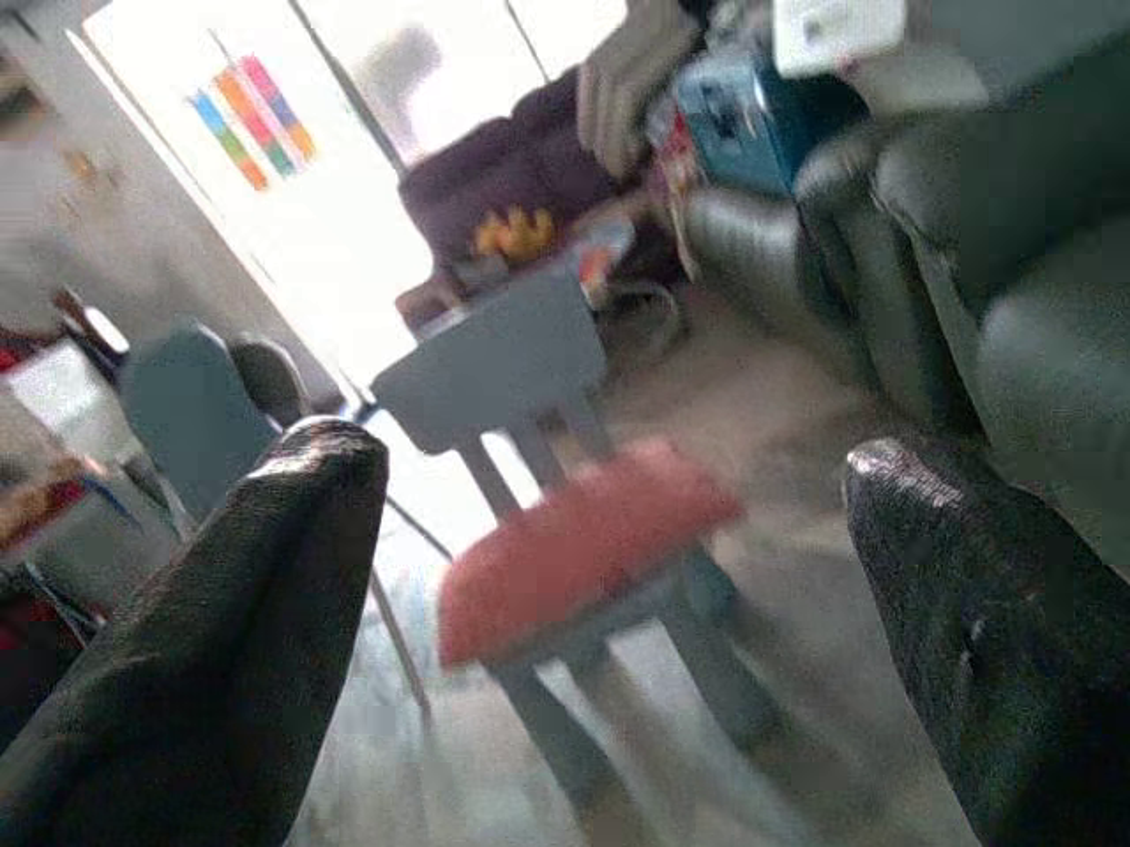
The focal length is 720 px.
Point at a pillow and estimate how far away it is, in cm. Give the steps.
Location: (583, 549)
Endpoints: (439, 633), (704, 468)
Size in the image = √((704 − 439)² + (633 − 468)²) = 312 px
True size ≈ 40.5 cm
Distance = focal length × true size ÷ size in the image = 720 × 40.5 ÷ 312 = 93.5 cm
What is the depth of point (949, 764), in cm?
7.7
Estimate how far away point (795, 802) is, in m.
0.867
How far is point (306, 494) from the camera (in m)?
0.076
